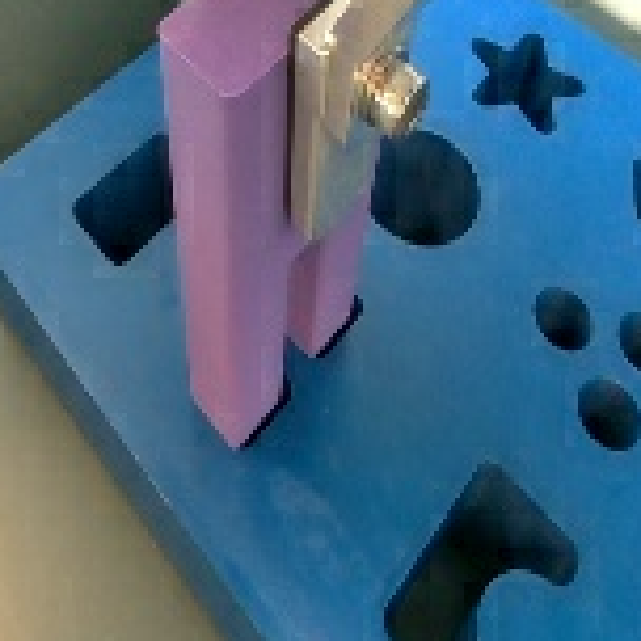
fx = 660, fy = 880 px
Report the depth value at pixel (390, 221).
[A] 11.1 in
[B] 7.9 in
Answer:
A
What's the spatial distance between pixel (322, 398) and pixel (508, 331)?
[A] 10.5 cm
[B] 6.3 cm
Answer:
B
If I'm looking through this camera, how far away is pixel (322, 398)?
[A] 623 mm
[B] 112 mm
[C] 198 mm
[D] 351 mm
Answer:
C
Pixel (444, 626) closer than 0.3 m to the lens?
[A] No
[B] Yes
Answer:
B
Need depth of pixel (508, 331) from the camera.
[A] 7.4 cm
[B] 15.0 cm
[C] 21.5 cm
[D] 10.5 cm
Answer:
C
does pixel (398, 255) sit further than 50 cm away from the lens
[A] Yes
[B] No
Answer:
B
